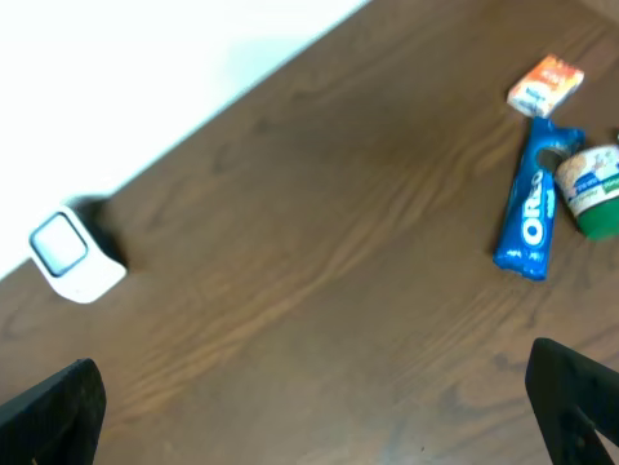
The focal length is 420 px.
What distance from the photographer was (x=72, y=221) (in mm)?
592

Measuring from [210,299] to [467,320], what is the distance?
336 mm

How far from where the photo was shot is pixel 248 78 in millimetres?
660

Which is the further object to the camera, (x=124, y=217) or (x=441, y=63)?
(x=124, y=217)

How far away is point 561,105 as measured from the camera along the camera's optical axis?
0.532 m

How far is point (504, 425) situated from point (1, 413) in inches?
19.25

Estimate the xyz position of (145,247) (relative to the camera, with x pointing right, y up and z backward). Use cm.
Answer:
(-25.4, -2.3, -64.2)

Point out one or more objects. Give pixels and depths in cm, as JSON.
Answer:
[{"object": "small orange packet", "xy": [546, 88], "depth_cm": 52.0}, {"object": "round tub", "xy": [597, 187], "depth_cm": 45.5}, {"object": "blue Oreo packet", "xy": [528, 212], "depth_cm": 47.8}]

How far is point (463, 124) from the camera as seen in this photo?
561 millimetres

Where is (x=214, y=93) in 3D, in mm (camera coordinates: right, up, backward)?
(-148, 217, -650)

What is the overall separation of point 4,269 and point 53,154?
264 millimetres

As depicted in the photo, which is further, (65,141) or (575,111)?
(65,141)

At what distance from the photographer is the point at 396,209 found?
55.0 centimetres

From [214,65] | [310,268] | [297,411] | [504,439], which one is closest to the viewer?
[504,439]

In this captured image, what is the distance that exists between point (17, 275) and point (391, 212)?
2.063 feet

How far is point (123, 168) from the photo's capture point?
67.1cm

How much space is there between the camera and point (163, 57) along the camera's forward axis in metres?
0.557

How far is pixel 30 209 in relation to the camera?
63.6 cm
